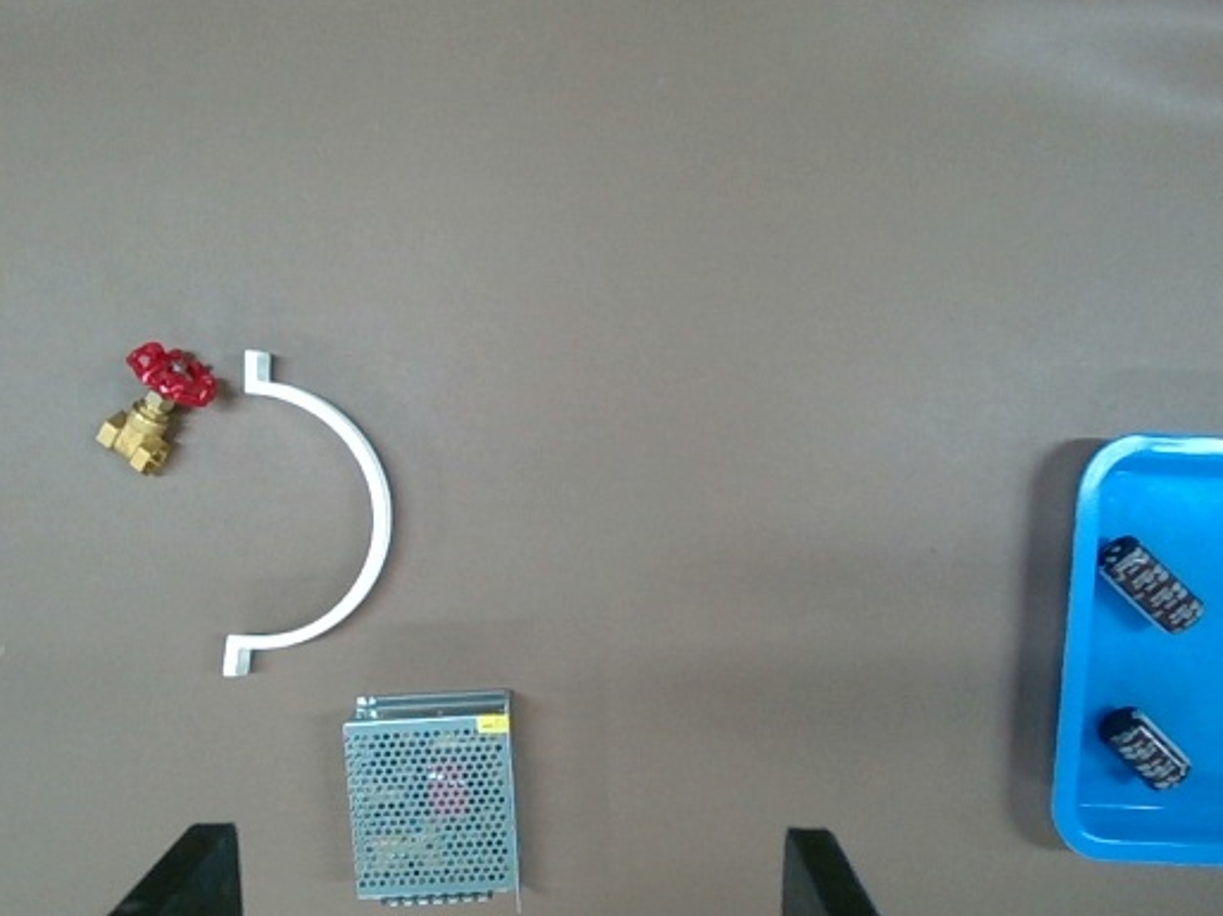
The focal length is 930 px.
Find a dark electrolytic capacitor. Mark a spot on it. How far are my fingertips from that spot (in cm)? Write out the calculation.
Where the fingertips would meet: at (511, 877), depth ≈ 16.4 cm
Dark electrolytic capacitor: at (1129, 567), depth ≈ 55.7 cm
Forward = object depth − fingertip depth = 55.7 − 16.4 = 39.3 cm
Right of the fingertips ≈ 35.1 cm
Down from the fingertips ≈ -3.9 cm
Straight-line distance = √(forward² + right² + down²) = √(39.3² + 35.1² + (-3.9)²) = 52.8 cm
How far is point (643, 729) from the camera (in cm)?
58.8
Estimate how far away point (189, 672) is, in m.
0.583
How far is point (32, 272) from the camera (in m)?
0.564
